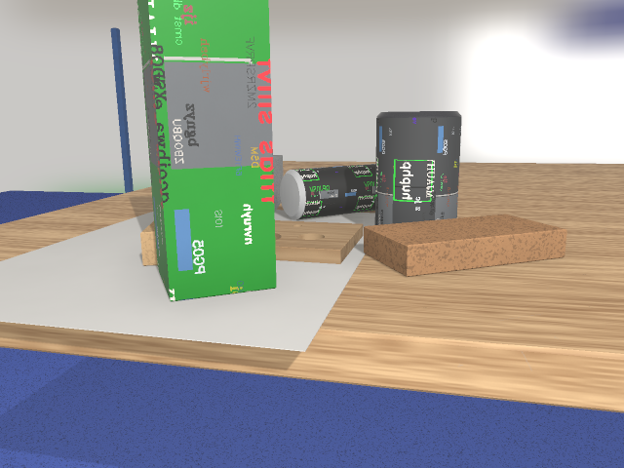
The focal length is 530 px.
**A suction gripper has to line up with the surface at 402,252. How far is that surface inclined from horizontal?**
90 deg

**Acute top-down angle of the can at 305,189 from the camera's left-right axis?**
30 deg

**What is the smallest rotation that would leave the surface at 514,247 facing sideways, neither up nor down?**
0 deg

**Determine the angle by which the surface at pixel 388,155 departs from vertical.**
0 deg

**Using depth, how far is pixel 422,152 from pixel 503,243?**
0.106 m

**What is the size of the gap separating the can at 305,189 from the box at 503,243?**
0.131 m

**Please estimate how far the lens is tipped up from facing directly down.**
77 deg

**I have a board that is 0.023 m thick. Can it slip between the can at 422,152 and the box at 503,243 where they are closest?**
no

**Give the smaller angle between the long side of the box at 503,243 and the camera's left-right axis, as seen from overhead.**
19 deg

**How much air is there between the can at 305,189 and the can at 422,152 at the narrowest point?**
0.056 m

